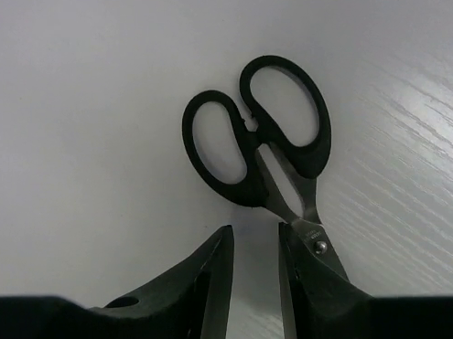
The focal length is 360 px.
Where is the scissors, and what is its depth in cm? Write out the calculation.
Position in the image: (304, 163)
Endpoints: (203, 178), (324, 165)
Size in the image = sqrt((324 - 203)^2 + (178 - 165)^2) = 122 px
True size ≈ 5.2 cm
Depth = focal length * true size / size in the image = 360 * 5.2 / 122 = 15.3 cm
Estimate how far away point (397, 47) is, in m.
0.14
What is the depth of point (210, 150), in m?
0.15
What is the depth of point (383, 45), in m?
0.14
